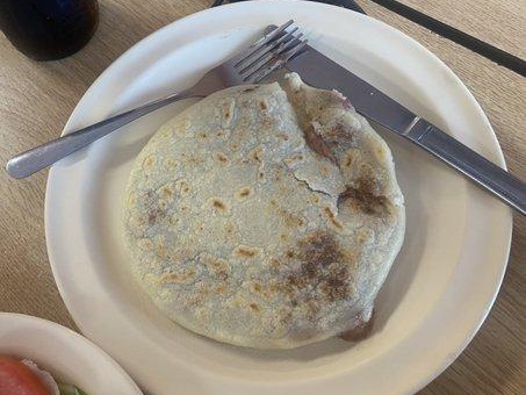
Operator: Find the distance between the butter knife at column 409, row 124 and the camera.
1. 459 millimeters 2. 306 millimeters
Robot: 1.
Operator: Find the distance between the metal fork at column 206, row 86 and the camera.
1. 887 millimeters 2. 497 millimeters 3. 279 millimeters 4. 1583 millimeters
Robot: 2.
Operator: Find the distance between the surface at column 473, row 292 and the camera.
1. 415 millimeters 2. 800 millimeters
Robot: 1.
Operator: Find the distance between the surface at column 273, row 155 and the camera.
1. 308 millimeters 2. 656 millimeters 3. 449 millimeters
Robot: 3.
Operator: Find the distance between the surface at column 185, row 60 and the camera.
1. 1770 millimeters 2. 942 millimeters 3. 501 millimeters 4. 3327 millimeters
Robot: 3.
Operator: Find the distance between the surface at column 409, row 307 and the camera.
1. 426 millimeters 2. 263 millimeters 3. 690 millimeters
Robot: 1.
